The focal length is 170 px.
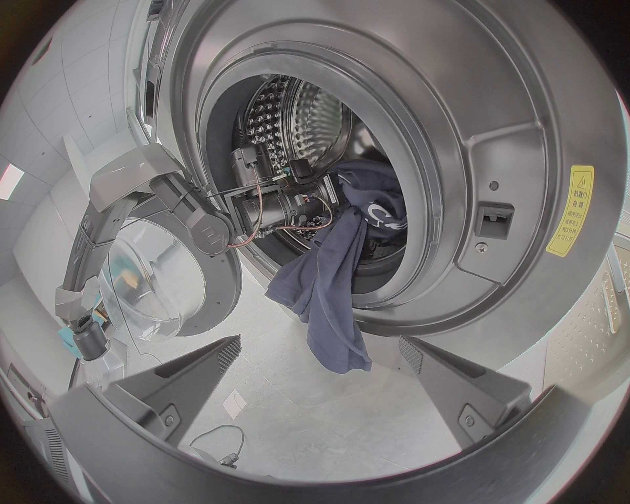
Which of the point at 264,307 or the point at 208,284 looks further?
the point at 264,307

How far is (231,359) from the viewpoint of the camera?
8.7cm

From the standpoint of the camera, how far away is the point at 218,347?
0.079 m

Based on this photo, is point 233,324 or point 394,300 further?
point 233,324

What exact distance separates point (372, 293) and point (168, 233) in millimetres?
382

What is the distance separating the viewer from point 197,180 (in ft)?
0.881

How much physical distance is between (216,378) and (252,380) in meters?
0.614

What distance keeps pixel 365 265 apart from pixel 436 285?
0.474 ft

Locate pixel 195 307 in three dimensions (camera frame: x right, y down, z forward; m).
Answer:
(-0.290, 0.138, 0.347)

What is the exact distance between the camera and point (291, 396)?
422mm

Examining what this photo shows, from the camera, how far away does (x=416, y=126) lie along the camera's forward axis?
66mm

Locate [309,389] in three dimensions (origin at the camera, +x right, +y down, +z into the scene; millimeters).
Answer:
(-18, 419, 423)

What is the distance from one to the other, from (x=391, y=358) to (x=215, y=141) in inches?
20.02

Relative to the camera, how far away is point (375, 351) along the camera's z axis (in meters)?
0.332

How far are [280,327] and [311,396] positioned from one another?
0.994 feet

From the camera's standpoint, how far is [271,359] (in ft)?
1.798

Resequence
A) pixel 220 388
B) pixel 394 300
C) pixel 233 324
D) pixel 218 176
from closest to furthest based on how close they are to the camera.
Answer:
pixel 394 300 < pixel 218 176 < pixel 220 388 < pixel 233 324

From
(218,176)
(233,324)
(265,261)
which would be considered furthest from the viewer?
(233,324)

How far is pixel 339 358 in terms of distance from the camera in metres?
0.240

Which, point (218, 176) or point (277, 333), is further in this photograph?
point (277, 333)

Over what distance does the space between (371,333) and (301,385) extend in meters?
0.359

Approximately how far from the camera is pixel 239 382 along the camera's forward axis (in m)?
0.505

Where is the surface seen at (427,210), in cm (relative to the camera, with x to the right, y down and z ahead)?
(6.8, -2.5, 9.2)
